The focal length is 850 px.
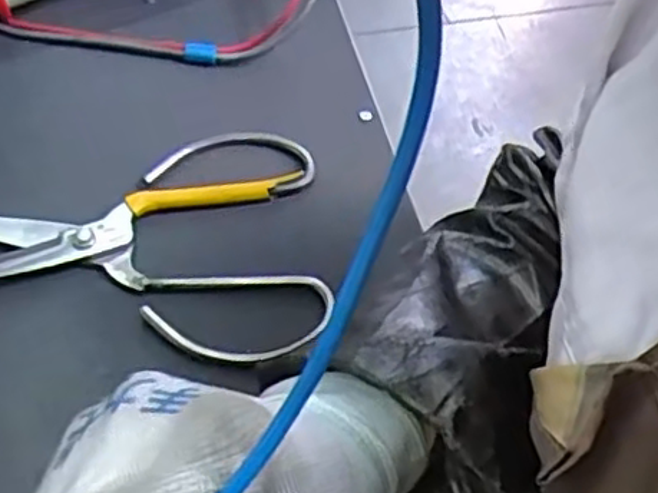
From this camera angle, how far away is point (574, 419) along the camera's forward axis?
0.731 ft

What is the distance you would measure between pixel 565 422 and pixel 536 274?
106mm

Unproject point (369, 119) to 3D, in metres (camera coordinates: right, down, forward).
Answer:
(0.024, -0.074, 0.495)

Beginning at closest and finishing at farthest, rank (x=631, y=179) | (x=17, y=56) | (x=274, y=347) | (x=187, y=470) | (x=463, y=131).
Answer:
1. (x=187, y=470)
2. (x=631, y=179)
3. (x=274, y=347)
4. (x=17, y=56)
5. (x=463, y=131)

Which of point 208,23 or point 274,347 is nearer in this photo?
point 274,347

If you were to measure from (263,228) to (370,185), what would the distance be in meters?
0.06

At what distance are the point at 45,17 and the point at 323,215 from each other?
229 mm

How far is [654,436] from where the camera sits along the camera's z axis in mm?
198

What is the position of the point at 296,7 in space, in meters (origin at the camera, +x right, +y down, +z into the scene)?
(-0.019, -0.141, 0.502)

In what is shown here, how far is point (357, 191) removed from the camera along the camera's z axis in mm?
449

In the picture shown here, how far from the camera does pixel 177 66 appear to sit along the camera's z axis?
0.52 m

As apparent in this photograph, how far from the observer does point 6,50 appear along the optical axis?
0.52 m

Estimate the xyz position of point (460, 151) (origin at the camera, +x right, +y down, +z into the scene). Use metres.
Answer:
(0.235, -0.170, 1.505)

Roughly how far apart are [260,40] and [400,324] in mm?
275

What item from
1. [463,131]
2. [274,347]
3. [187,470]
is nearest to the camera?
[187,470]

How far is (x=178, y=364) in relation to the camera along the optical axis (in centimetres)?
39.4

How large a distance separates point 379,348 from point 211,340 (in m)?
0.14

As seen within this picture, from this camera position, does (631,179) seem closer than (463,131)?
Yes

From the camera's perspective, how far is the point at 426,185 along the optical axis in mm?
1419

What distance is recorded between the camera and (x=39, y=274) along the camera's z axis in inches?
16.20

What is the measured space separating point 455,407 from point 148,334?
181mm

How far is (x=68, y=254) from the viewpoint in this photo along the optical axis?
414 mm

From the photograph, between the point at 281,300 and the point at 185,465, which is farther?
the point at 281,300
